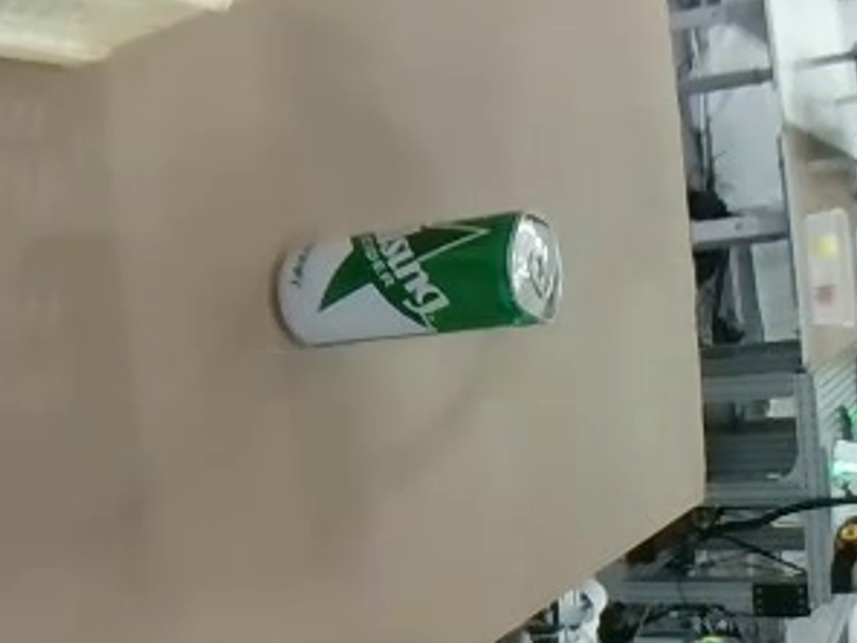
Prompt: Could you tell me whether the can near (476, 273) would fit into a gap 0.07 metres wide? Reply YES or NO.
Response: YES

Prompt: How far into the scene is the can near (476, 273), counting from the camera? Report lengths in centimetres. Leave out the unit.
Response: 44.7

